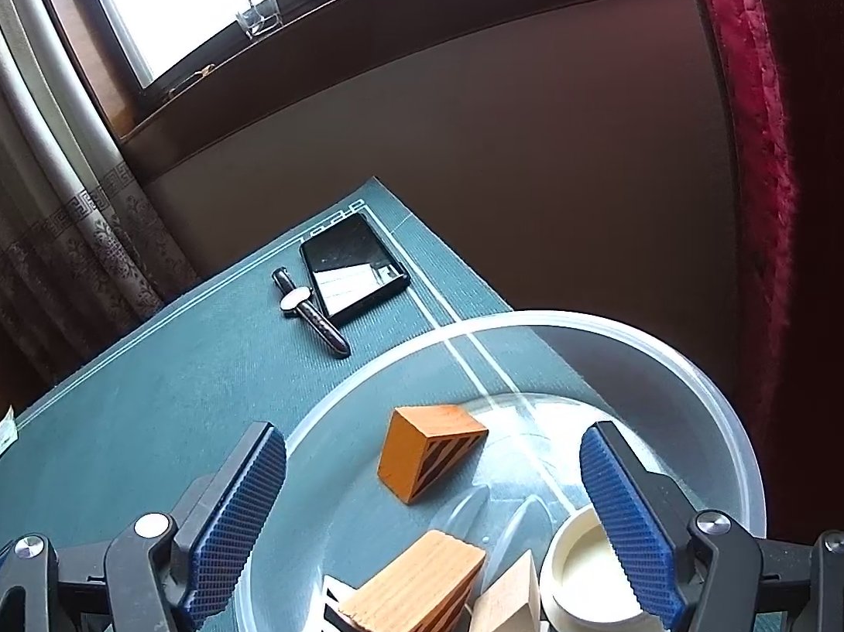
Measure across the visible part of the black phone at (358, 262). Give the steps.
Real size ≈ 7.3 cm
Edges: (313, 288), (385, 247)
Size in the image = √((385 − 313)² + (288 − 247)²) = 83 px
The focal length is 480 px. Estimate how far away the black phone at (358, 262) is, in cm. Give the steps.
Depth = focal length × real size ÷ size in the image = 480 × 7.3 ÷ 83 = 42.2 cm
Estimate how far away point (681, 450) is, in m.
0.18
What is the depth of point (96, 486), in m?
0.32
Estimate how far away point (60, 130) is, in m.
0.68
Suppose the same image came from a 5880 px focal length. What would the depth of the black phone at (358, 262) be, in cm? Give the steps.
Depth = focal length × real size ÷ size in the image = 5880 × 7.3 ÷ 83 = 517.2 cm
